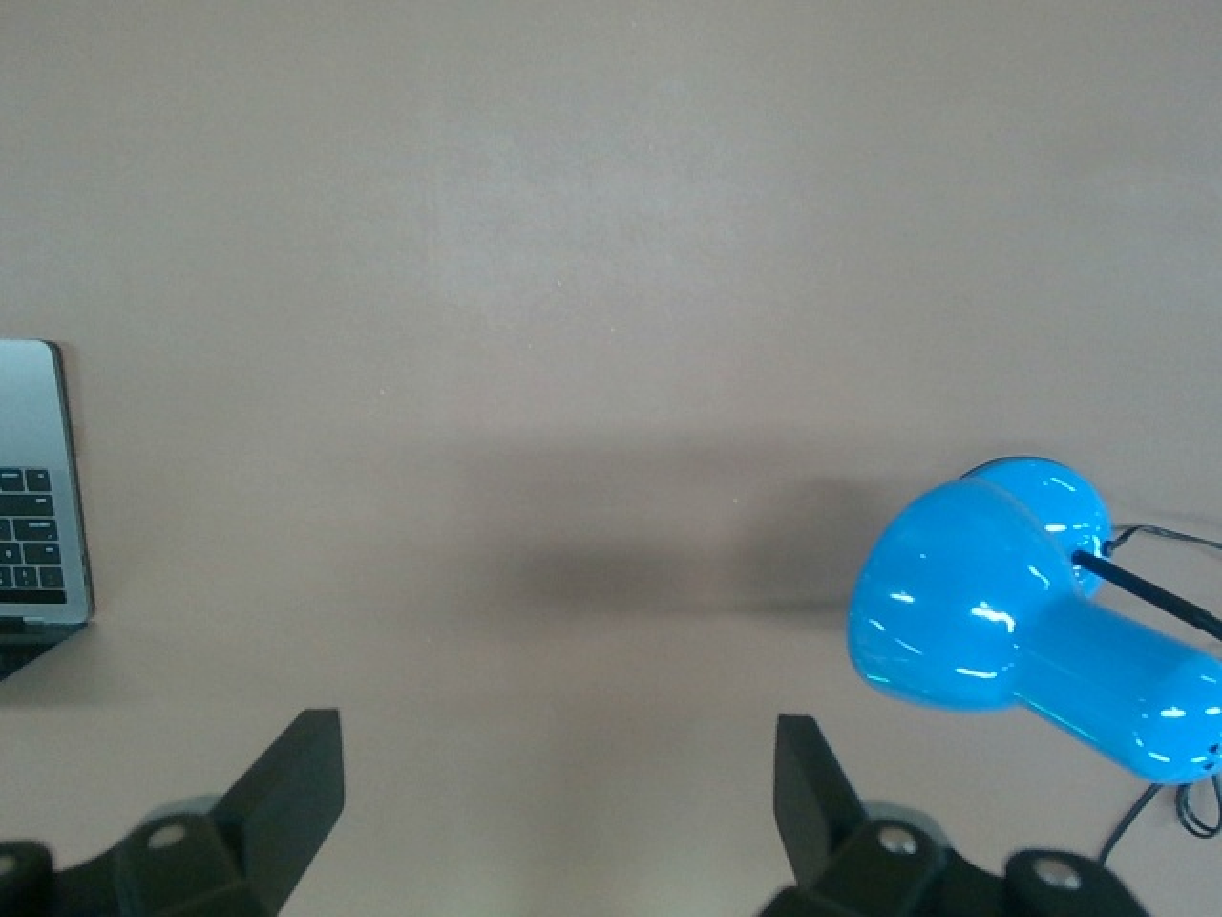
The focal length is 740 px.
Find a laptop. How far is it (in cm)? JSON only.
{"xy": [44, 564], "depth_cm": 54.2}
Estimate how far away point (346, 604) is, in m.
0.559
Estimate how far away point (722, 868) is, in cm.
61.0
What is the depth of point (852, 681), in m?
0.579
